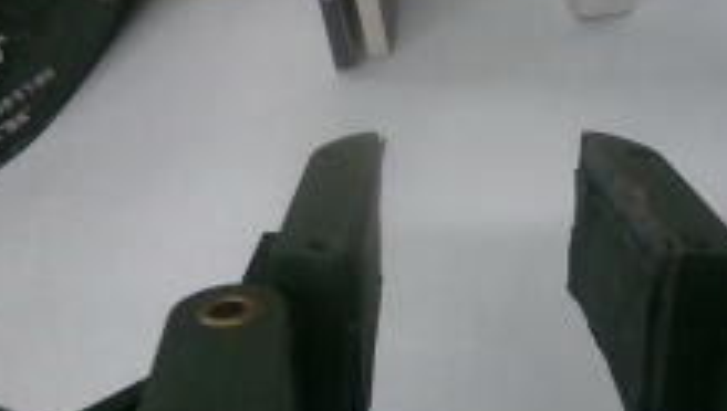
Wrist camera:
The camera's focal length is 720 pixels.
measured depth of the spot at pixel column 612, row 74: 20 centimetres
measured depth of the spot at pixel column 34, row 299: 21 centimetres
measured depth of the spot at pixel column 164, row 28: 30 centimetres
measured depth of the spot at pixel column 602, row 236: 9 centimetres
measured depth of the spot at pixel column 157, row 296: 20 centimetres
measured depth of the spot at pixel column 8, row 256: 23 centimetres
